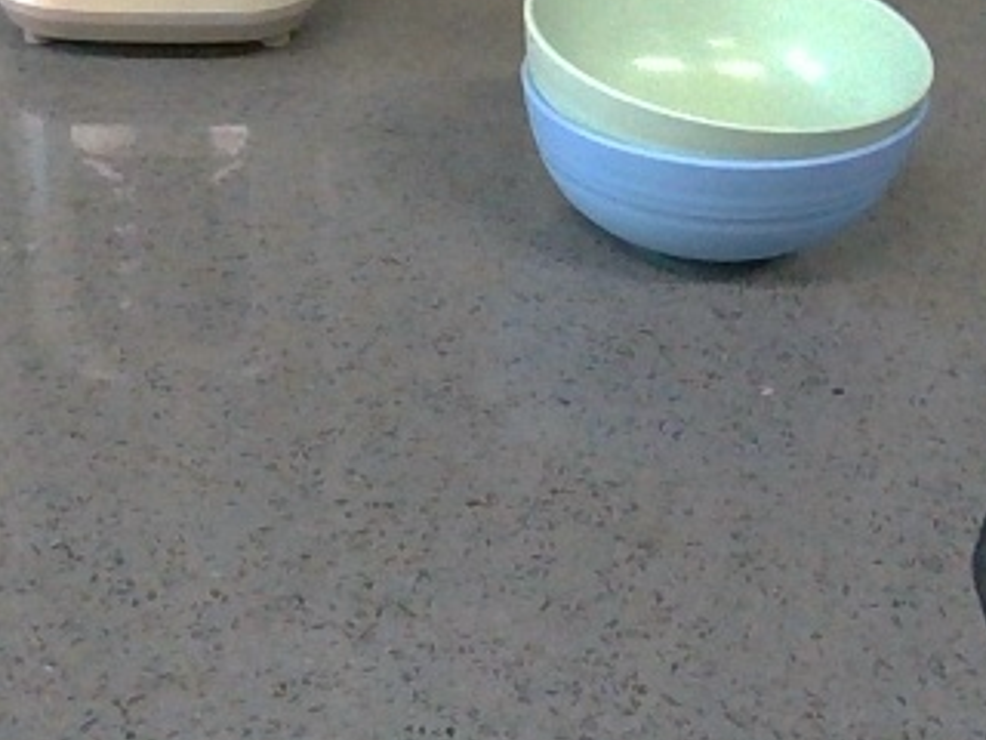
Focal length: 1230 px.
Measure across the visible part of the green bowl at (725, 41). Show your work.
True size ≈ 14.1 cm
Opposite edges: (528, 50), (928, 50)
Apparent size = 928 - 528 = 400 px
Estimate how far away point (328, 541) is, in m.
0.315
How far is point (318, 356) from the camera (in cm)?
37.9
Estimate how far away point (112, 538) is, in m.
0.312
